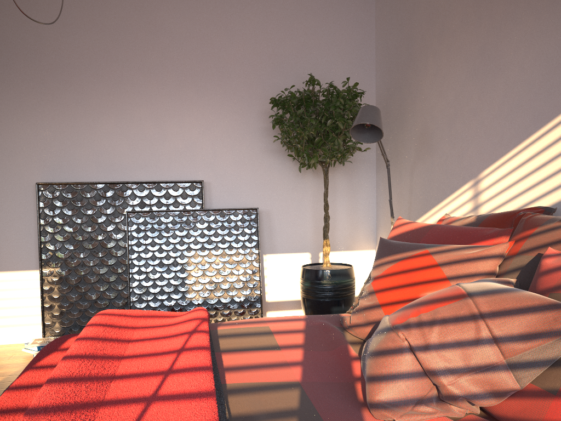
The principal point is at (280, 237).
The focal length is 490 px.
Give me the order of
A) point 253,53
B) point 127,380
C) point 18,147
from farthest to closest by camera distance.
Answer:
point 253,53
point 18,147
point 127,380

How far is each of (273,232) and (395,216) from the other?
101 cm

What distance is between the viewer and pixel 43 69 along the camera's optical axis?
3.68 m

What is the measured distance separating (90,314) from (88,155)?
1.23 meters

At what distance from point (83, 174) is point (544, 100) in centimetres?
317

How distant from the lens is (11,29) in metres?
3.62

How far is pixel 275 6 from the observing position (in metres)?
3.97

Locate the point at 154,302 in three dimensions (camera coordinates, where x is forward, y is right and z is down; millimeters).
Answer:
(3719, -964, 503)

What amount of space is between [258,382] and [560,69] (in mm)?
1868

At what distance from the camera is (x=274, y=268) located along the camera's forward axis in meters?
4.13

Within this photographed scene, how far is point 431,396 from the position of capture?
4.16 ft

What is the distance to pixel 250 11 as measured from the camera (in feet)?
12.9

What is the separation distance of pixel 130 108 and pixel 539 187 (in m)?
2.95

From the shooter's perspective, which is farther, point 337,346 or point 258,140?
point 258,140

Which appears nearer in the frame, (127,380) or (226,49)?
(127,380)

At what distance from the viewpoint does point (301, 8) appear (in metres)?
4.01

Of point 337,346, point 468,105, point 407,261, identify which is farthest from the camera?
point 468,105

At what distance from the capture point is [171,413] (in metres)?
1.14

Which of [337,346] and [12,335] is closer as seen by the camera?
[337,346]

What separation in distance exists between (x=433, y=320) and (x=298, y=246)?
284 cm

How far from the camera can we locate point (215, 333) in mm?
1935

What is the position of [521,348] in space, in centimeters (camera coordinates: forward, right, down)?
(119, 59, 27)

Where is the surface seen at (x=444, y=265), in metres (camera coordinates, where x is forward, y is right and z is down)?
(1.91, 0.65, 0.11)
